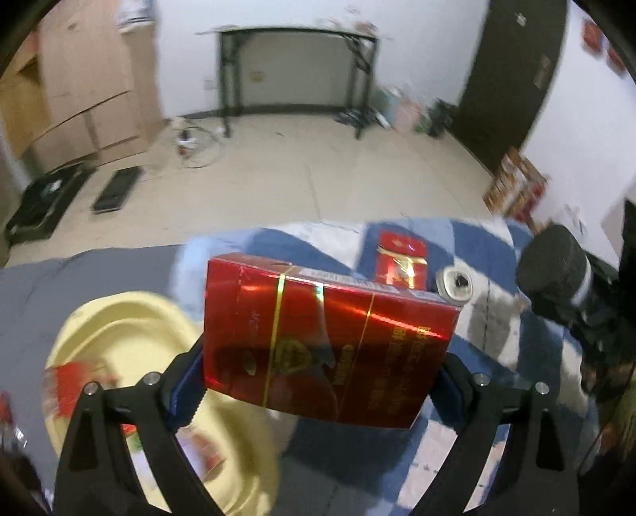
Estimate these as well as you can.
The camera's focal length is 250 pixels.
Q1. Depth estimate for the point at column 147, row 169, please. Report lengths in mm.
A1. Approximately 1104 mm.

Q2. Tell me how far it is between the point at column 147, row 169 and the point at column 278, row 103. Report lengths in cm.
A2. About 106.7 cm, straight-line.

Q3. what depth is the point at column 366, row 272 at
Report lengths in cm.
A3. Maybe 26.6 cm.

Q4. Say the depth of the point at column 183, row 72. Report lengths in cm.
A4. Approximately 116.6 cm.

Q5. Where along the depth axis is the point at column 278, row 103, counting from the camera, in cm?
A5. Close to 157.1 cm.

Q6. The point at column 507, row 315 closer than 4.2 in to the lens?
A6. No.

